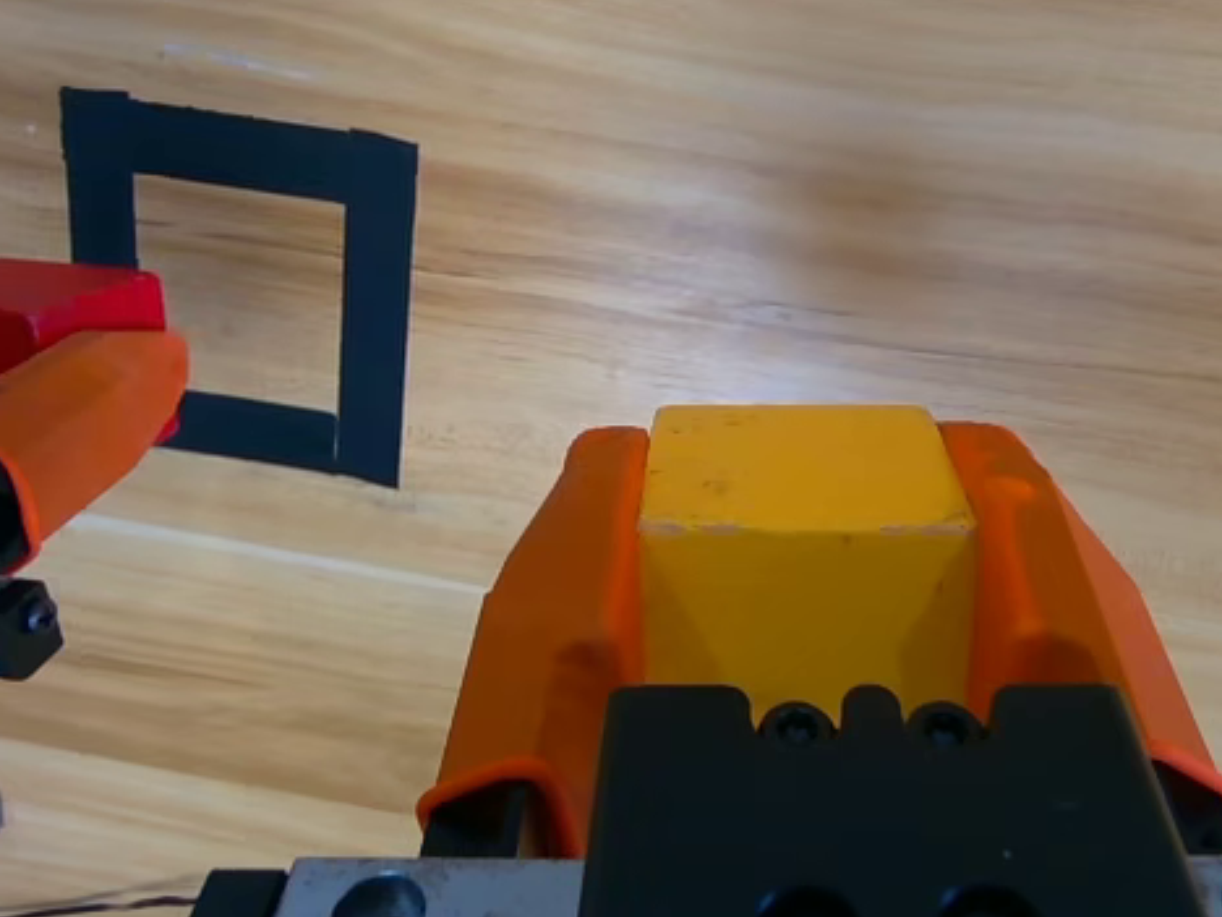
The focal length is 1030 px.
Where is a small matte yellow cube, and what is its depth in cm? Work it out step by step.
Position in the image: (802, 529)
Opposite edges: (643, 563), (975, 563)
Size in pixels = 975 − 643 = 332 px
Physical size ≈ 3.8 cm
Distance from the camera = focal length × physical size ÷ size in pixels = 1030 × 3.8 ÷ 332 = 11.8 cm
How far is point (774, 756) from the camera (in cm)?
7.7
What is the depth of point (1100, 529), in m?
0.29
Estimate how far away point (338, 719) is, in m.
0.34
